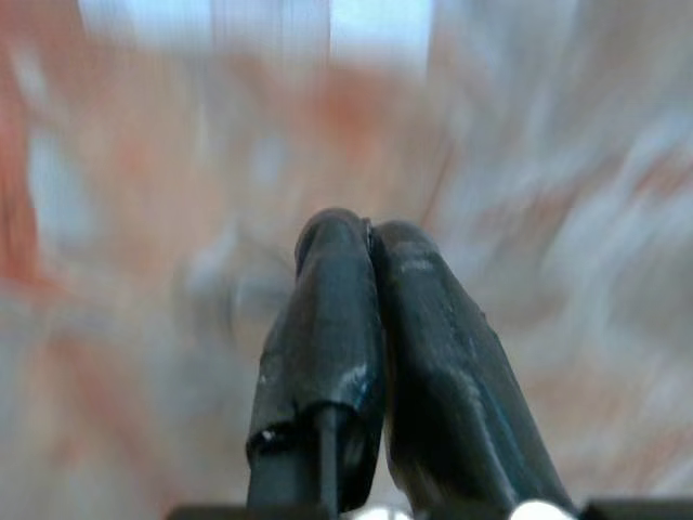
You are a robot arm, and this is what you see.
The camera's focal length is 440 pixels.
the point at [667, 343] distance to camera: 25 cm
the point at [489, 114] distance to camera: 16 cm
the point at [180, 288] distance to camera: 16 cm
the point at [436, 150] distance to camera: 17 cm
